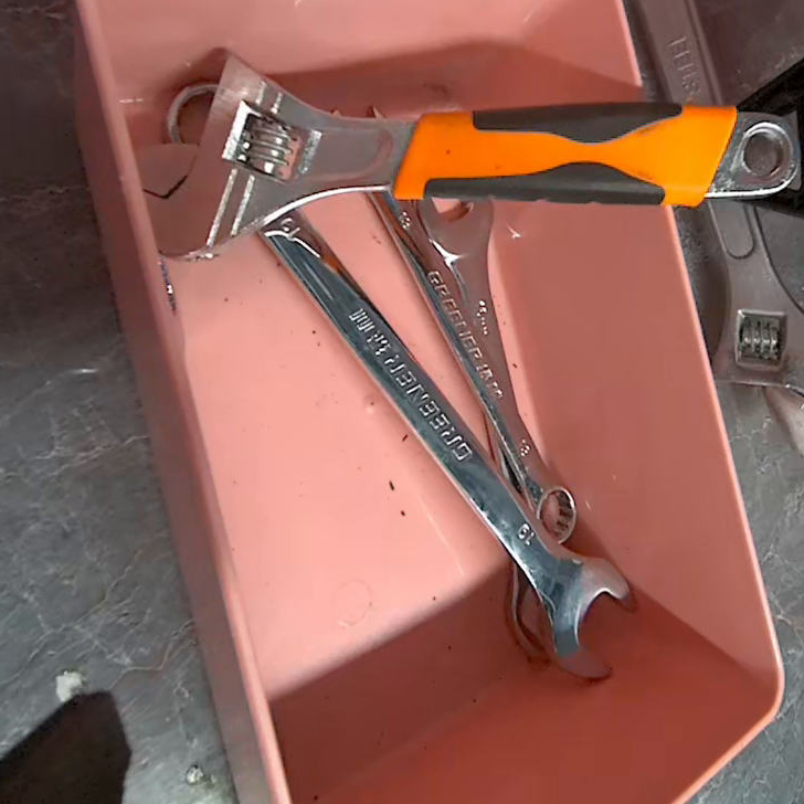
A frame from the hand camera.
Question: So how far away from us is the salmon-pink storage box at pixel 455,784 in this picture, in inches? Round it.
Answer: 9

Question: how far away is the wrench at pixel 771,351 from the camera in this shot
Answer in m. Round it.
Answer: 0.36

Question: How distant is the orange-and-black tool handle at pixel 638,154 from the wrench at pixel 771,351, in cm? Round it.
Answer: 18

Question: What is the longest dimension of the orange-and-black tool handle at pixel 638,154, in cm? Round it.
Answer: 9

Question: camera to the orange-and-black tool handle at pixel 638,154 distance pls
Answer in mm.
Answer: 219

